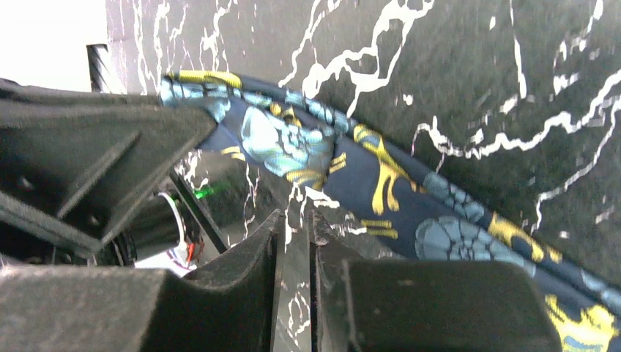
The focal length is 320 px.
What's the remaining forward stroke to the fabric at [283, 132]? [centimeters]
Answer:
about 3.0 cm
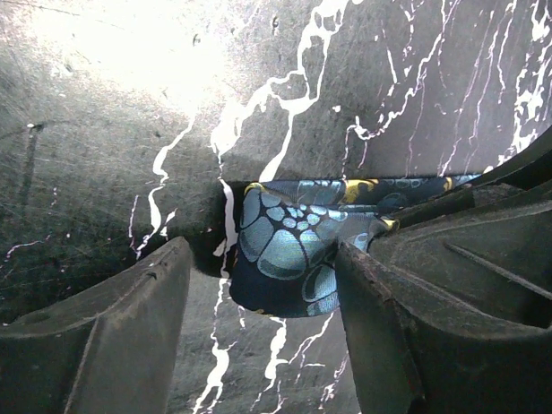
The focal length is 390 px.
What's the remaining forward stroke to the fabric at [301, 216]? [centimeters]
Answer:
about 0.6 cm
